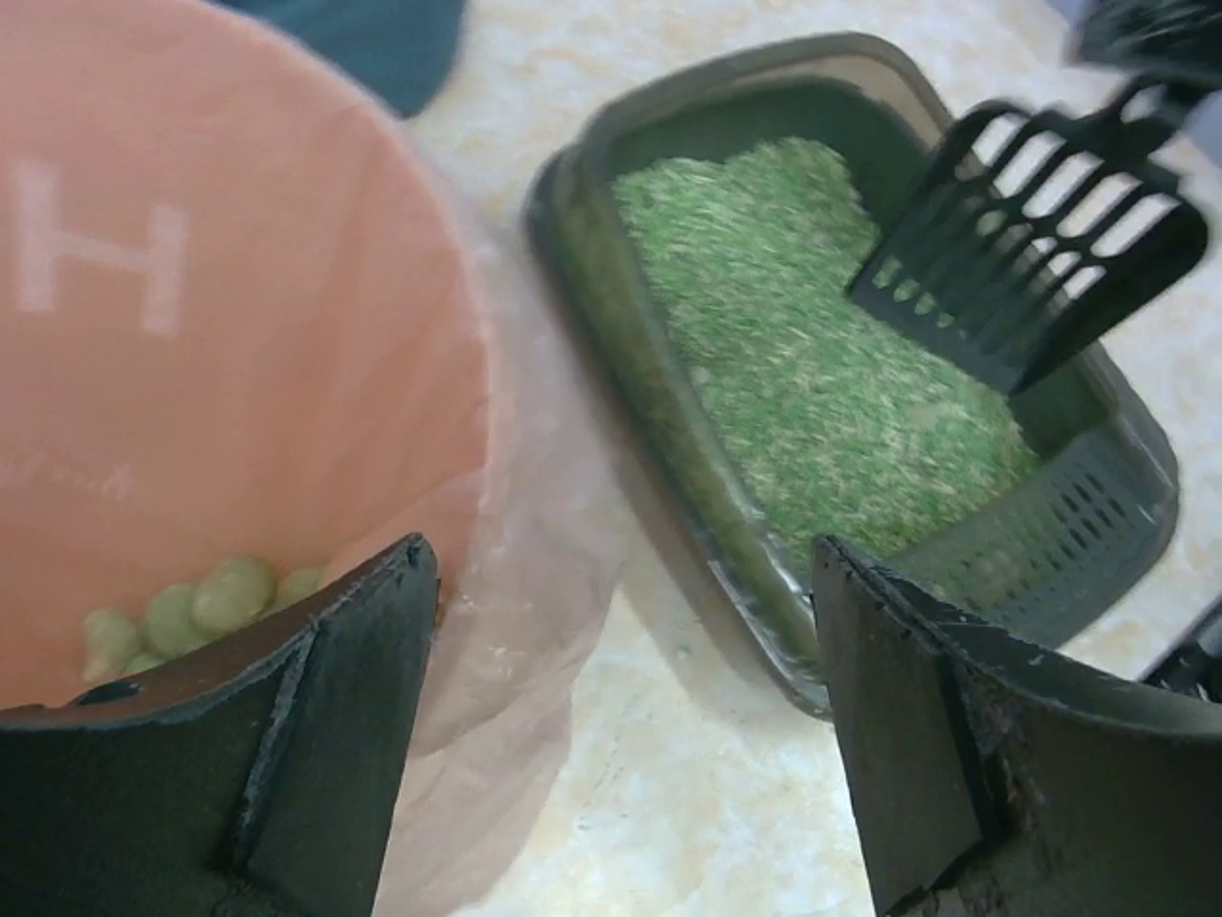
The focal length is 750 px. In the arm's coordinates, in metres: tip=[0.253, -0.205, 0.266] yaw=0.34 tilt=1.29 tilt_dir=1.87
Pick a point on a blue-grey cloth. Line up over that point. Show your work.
Blue-grey cloth: pixel (396, 46)
Going straight down, the gripper lands at: (562, 695)
Gap right in the picture ≈ -0.118 m
Gap up in the picture ≈ 0.368 m
Picture right, in the arm's axes = (cos(yaw), sin(yaw)) = (cos(0.34), sin(0.34)) = (0.943, 0.333)
Picture up, in the arm's axes = (-sin(yaw), cos(yaw)) = (-0.333, 0.943)
Move = gap right × picture right + gap up × picture up = -0.118 × (0.943, 0.333) + 0.368 × (-0.333, 0.943) = (-0.234, 0.308) m
New position = tip + move = (0.253, -0.205) + (-0.234, 0.308) = (0.019, 0.103) m
Distance to move = √((-0.234)² + 0.308²) = 0.387 m
Lined up before moving (within 0.02 m)? 0.387 ≥ 0.02, so no
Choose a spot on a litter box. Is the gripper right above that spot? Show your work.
Litter box: pixel (1037, 562)
Going straight down, the gripper lands at: (562, 695)
Gap right in the picture ≈ 0.225 m
Gap up in the picture ≈ 0.057 m
Picture right, in the arm's axes = (cos(yaw), sin(yaw)) = (cos(0.34), sin(0.34)) = (0.943, 0.333)
Picture up, in the arm's axes = (-sin(yaw), cos(yaw)) = (-0.333, 0.943)
Move = gap right × picture right + gap up × picture up = 0.225 × (0.943, 0.333) + 0.057 × (-0.333, 0.943) = (0.193, 0.129) m
New position = tip + move = (0.253, -0.205) + (0.193, 0.129) = (0.446, -0.076) m
Distance to move = √(0.193² + 0.129²) = 0.232 m
Lined up (within 0.02 m)? 0.232 ≥ 0.02, so no
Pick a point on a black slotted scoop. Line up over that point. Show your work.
Black slotted scoop: pixel (1020, 249)
Going straight down, the gripper lands at: (562, 695)
Gap right in the picture ≈ 0.173 m
Gap up in the picture ≈ 0.158 m
Picture right, in the arm's axes = (cos(yaw), sin(yaw)) = (cos(0.34), sin(0.34)) = (0.943, 0.333)
Picture up, in the arm's axes = (-sin(yaw), cos(yaw)) = (-0.333, 0.943)
Move = gap right × picture right + gap up × picture up = 0.173 × (0.943, 0.333) + 0.158 × (-0.333, 0.943) = (0.111, 0.207) m
New position = tip + move = (0.253, -0.205) + (0.111, 0.207) = (0.364, 0.002) m
Distance to move = √(0.111² + 0.207²) = 0.235 m
Lined up before moving (within 0.02 m)? 0.235 ≥ 0.02, so no
